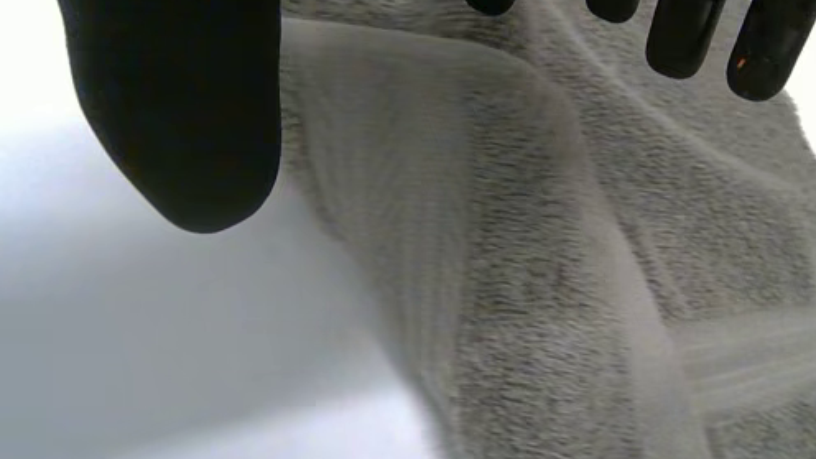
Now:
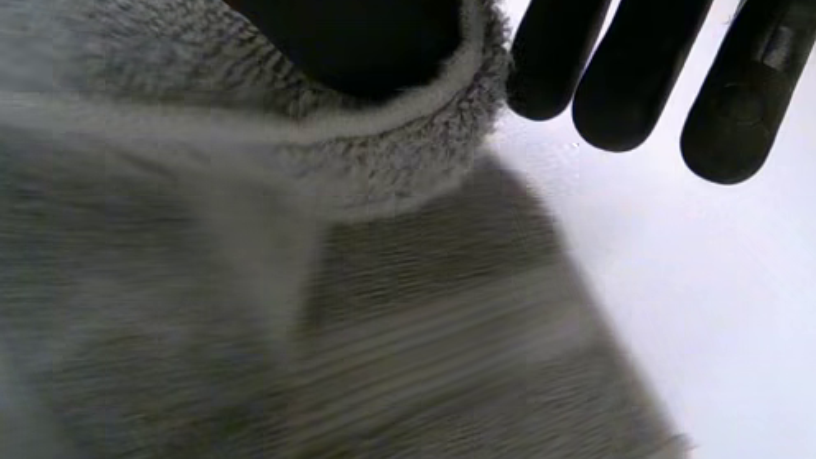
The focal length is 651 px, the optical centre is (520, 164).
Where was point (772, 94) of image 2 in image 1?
on the gripper
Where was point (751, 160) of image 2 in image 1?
on the gripper
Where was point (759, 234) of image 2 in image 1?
out of view
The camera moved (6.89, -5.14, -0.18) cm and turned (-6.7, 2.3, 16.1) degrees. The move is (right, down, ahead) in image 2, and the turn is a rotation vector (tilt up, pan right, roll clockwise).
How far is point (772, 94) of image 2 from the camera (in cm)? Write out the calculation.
Same point in image 1: it moves with the camera, so can't triangulate
Estimated depth ≈ 11.8 cm
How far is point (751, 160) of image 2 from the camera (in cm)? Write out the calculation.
Same point in image 1: it moves with the camera, so can't triangulate
Estimated depth ≈ 11.9 cm
